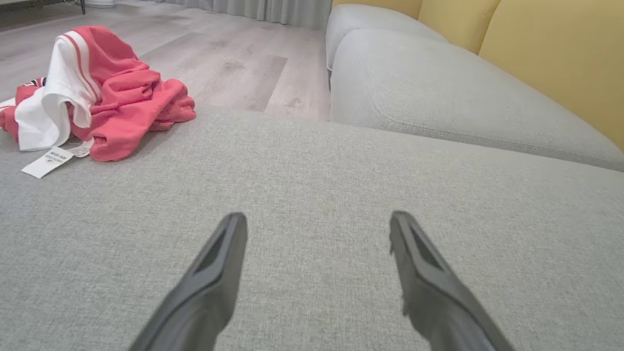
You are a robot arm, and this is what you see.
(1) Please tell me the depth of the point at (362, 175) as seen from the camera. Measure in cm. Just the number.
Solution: 34.7
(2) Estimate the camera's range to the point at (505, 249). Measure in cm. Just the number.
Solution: 27.6
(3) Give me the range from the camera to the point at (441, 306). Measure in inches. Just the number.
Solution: 2.9
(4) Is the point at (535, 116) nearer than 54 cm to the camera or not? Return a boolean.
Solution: False
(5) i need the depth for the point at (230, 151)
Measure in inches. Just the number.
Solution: 14.0
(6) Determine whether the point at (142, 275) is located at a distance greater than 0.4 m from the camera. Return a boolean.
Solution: False
